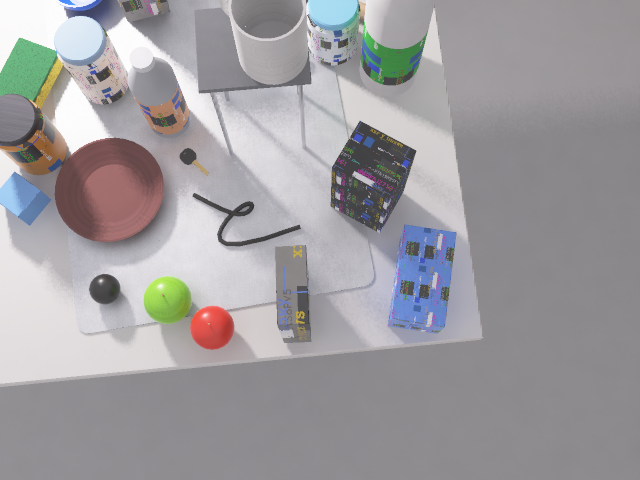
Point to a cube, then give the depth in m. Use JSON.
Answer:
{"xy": [23, 198], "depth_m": 1.155}

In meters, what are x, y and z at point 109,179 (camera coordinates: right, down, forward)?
(-0.309, -0.089, 1.206)

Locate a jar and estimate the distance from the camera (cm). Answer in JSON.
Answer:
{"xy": [91, 59], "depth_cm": 110.6}

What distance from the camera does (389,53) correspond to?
1107 mm

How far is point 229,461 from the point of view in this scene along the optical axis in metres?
2.010

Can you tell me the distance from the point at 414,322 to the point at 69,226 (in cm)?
50.6

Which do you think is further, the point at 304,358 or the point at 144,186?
the point at 304,358

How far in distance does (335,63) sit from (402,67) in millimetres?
132

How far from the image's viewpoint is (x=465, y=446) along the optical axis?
201.7cm

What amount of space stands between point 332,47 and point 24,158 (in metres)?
0.461

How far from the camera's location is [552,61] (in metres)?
2.262

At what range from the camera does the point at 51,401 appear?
2.046 m

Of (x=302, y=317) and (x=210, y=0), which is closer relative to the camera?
(x=302, y=317)

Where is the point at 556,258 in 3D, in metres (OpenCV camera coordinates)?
(0.614, 0.048, 2.129)

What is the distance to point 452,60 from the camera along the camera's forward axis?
2264 millimetres

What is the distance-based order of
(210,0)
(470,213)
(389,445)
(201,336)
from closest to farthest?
1. (201,336)
2. (210,0)
3. (389,445)
4. (470,213)

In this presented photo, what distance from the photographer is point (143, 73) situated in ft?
3.456

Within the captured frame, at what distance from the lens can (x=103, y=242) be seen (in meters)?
1.188

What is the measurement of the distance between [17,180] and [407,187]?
1.834 ft
